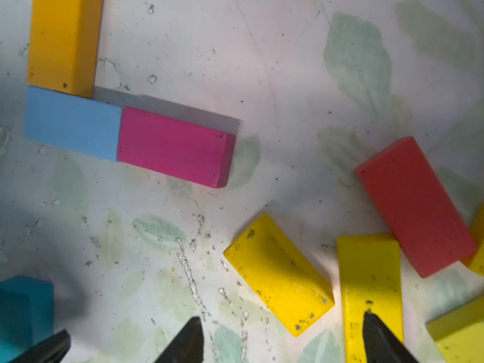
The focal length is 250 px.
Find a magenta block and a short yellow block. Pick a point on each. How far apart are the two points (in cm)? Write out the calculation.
Magenta block: at (175, 146), depth: about 13.6 cm
Short yellow block: at (277, 273), depth: about 13.6 cm
Difference in the image plane: about 8.5 cm
Depth difference = 13.6 - 13.6 = 0.0 cm
Total distance = sqrt(difference in the image plane^2 + depth difference^2) = sqrt(8.5^2 + 0.0^2) = 8.5 cm
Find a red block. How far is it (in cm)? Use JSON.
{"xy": [415, 206], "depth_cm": 12.2}
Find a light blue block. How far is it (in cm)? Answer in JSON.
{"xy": [74, 123], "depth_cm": 14.3}
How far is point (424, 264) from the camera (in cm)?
12.4
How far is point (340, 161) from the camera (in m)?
0.139
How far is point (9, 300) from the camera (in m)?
0.161
